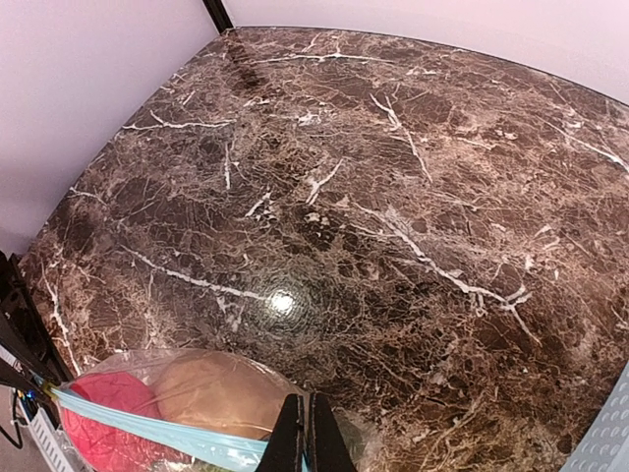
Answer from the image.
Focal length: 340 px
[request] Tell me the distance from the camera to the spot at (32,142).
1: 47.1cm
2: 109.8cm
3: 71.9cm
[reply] 1
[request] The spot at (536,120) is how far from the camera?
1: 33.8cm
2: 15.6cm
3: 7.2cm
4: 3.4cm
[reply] 1
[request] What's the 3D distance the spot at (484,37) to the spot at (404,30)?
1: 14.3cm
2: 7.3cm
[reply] 1
